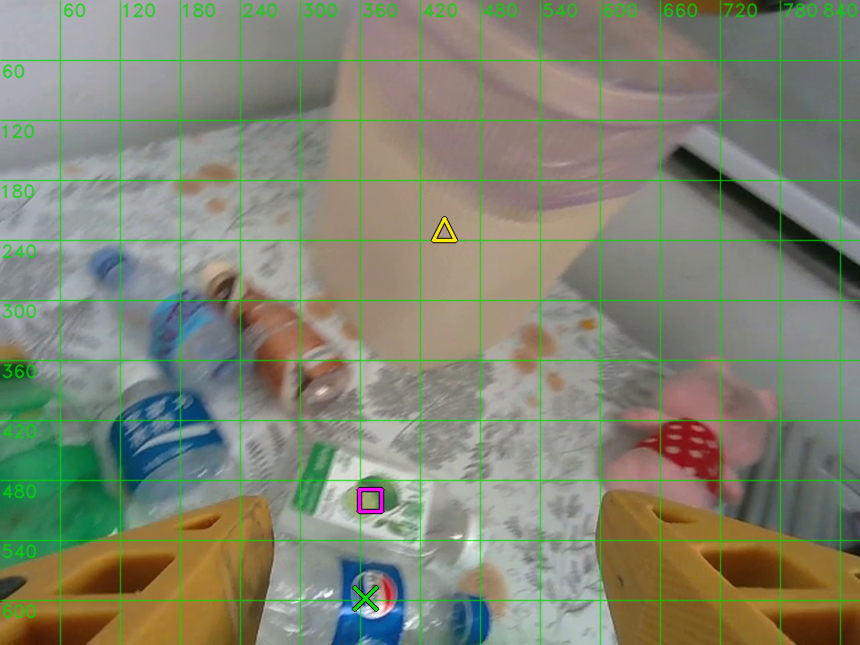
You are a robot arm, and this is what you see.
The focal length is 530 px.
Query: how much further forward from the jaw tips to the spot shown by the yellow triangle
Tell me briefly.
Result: 29.3 cm.
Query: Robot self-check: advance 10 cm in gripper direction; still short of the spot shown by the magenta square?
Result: yes
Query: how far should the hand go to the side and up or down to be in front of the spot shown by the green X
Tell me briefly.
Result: Approximately 3.7 cm to the left and 20.2 cm down.
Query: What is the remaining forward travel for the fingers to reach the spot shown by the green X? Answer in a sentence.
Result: It's 13.6 cm.
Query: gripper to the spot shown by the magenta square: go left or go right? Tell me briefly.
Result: Left, I think.
